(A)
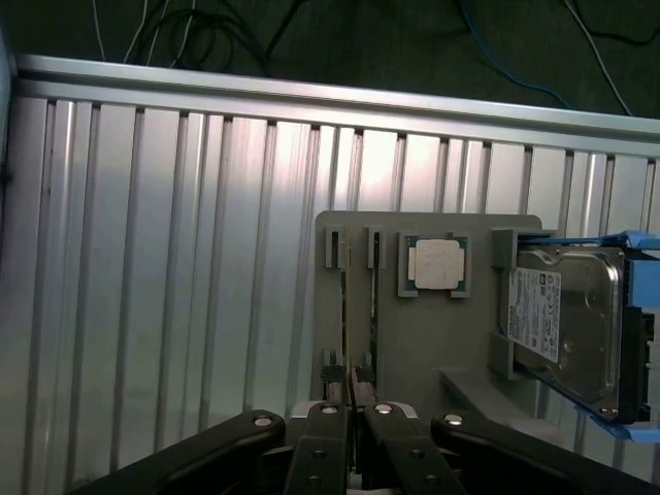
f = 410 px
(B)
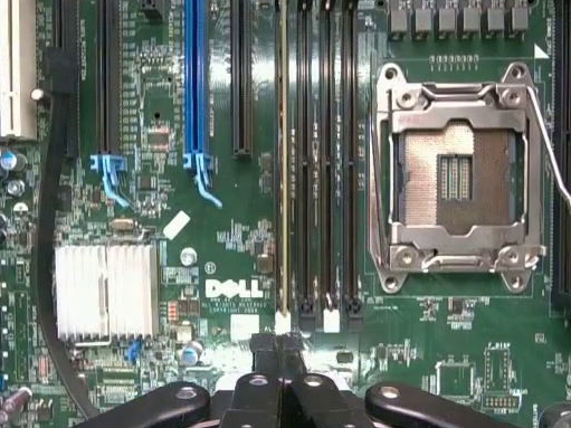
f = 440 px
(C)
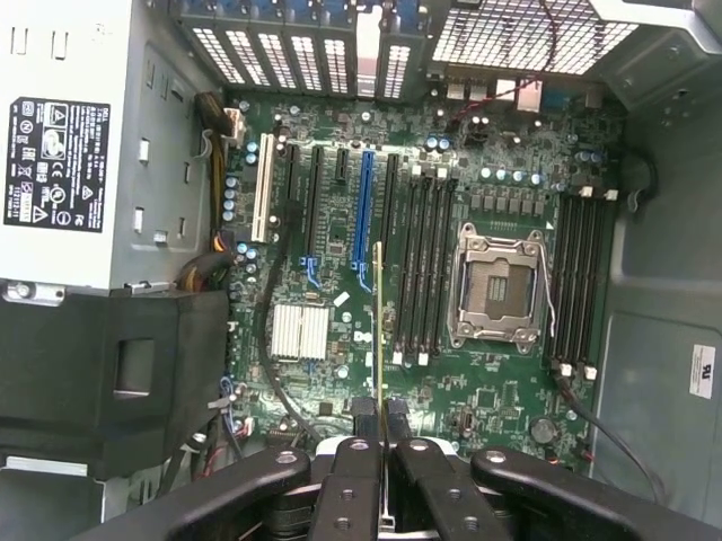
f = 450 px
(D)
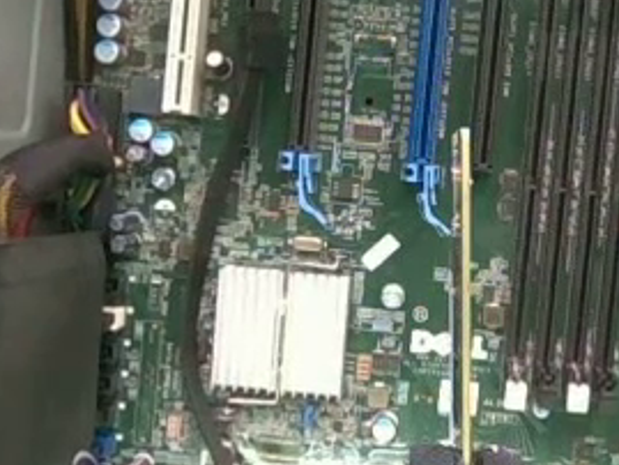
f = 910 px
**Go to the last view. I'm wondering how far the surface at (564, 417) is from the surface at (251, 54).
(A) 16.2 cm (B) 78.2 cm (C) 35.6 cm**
A

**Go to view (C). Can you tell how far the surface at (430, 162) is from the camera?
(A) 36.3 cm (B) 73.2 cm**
A

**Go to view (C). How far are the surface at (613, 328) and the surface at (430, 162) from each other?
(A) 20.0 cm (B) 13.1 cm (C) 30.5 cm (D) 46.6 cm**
A

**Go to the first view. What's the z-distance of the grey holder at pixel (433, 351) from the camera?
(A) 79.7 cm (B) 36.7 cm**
B

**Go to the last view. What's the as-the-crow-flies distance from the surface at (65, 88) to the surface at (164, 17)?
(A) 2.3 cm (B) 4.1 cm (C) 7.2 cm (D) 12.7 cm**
B

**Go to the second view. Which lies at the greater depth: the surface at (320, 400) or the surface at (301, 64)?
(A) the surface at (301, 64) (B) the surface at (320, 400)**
A

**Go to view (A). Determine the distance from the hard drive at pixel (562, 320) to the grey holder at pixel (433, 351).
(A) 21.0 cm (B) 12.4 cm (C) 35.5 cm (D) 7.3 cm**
B

